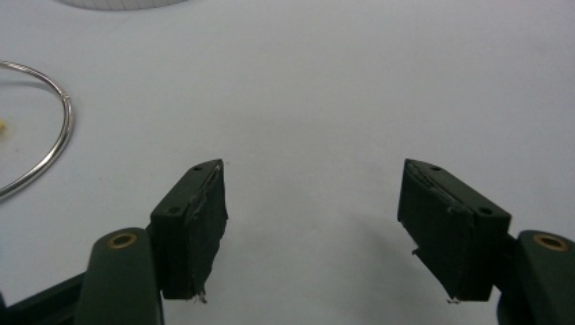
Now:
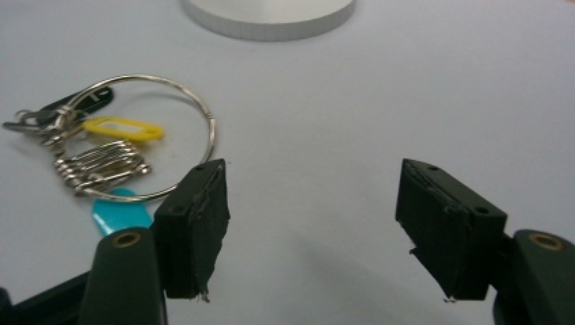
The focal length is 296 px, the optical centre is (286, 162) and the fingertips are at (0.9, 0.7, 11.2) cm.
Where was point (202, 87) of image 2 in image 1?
[59, 68]
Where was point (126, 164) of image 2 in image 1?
out of view
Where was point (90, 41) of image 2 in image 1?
out of view
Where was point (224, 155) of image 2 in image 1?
[84, 144]
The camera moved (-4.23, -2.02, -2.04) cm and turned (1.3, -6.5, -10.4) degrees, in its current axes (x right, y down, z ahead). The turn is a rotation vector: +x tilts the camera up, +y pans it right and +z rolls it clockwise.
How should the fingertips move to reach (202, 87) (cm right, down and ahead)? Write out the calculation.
Same point in image 1: (59, 68)
Lens distortion: small
Without the rotation = (59, 68) rotated by (-1.3, 6.5, 10.4) degrees = (127, 48)
Parallax in x = 127 - 202 = -75 px
Pixels from centre = 127 - 286 = -159 px
Depth = (focal length * move right - pixels from centre * move ahead) / parallax = (296 * (-4.23) - (-159) * (-2.04)) / (-75) = (-1252.08 - 324.36) / (-75) = -1576.44 / (-75) = 21.0 cm
Right of the camera = (x - centre x) * depth / focal length = (202 - 286) * 21.0 / 296 = -6.0 cm
Down from the camera = (y - centre y) * depth / focal length = (87 - 162) * 21.0 / 296 = -5.3 cm
From the fingertips = (right, down, depth) - fingertips = (-6.0, -5.3, 21.0) - (0.9, 0.7, 11.2) = (-6.9, -6.0, 9.8) cm
Would the fingertips close on that exact spot? no
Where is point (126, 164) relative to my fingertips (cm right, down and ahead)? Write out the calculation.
Same point in image 1: out of view, so can't triangulate
Depth ≈ 16.0 cm
Right of the camera = (x - centre x) * depth / focal length = (126 - 286) * 16.0 / 296 = -8.6 cm
Down from the camera = (y - centre y) * depth / focal length = (164 - 162) * 16.0 / 296 = 0.1 cm
From the fingertips = (right, down, depth) - fingertips = (-8.6, 0.1, 16.0) - (0.9, 0.7, 11.2) = (-9.5, -0.6, 4.8) cm
Would the fingertips close on that exact spot? no
